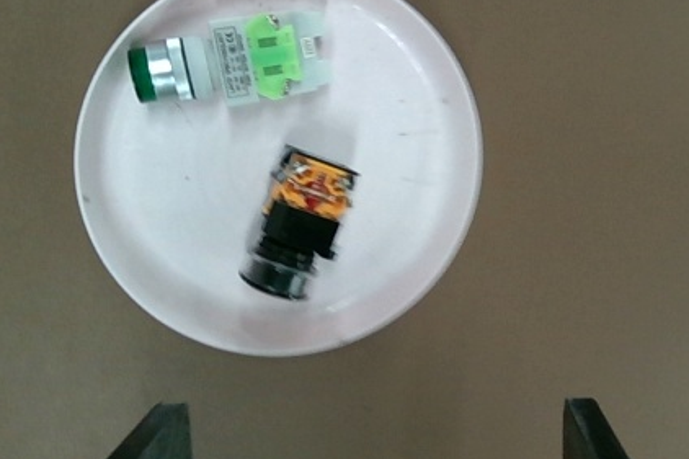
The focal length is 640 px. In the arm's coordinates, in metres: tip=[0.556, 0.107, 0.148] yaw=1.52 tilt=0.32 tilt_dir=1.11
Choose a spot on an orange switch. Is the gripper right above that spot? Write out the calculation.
Orange switch: at (304, 222)
Where the gripper would land: (313, 253)
Offset right in the image ≈ -0.004 m
Offset up in the image ≈ 0.015 m
Image right, in the arm's axes = (cos(yaw), sin(yaw)) = (cos(1.52), sin(1.52)) = (0.051, 0.999)
Image up, in the arm's axes = (-sin(yaw), cos(yaw)) = (-0.999, 0.051)
Move = offset right × image right + offset up × image up = -0.004 × (0.051, 0.999) + 0.015 × (-0.999, 0.051) = (-0.015, -0.003) m
Target = tip + move = (0.556, 0.107) + (-0.015, -0.003) = (0.541, 0.104) m
Length of the move = √((-0.015)² + (-0.003)²) = 0.015 m
Lined up (within 0.02 m)? 0.015 < 0.02, so yes
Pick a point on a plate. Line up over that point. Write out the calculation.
Plate: at (408, 162)
Where the gripper would land: (313, 253)
Offset right in the image ≈ 0.054 m
Offset up in the image ≈ 0.033 m
Image right, in the arm's axes = (cos(yaw), sin(yaw)) = (cos(1.52), sin(1.52)) = (0.051, 0.999)
Image up, in the arm's axes = (-sin(yaw), cos(yaw)) = (-0.999, 0.051)
Move = offset right × image right + offset up × image up = 0.054 × (0.051, 0.999) + 0.033 × (-0.999, 0.051) = (-0.030, 0.056) m
Target = tip + move = (0.556, 0.107) + (-0.030, 0.056) = (0.526, 0.163) m
Length of the move = √((-0.030)² + 0.056²) = 0.064 m
Lined up already (within 0.02 m)? 0.064 ≥ 0.02, so no
